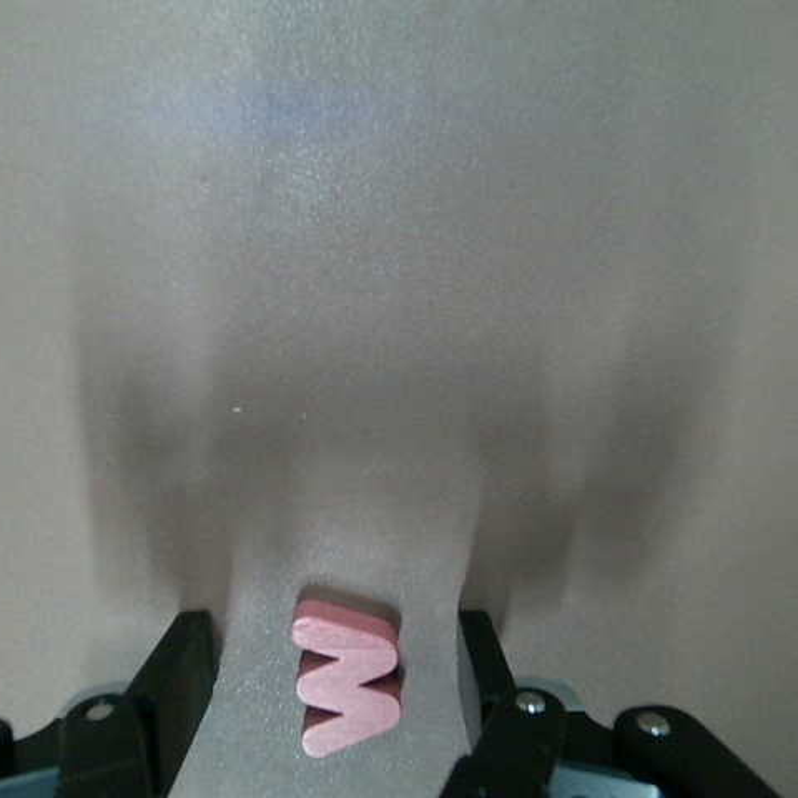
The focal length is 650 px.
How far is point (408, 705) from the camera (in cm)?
15.7
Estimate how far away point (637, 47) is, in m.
0.131
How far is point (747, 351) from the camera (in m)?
0.142
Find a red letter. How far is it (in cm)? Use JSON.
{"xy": [344, 674], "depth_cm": 14.7}
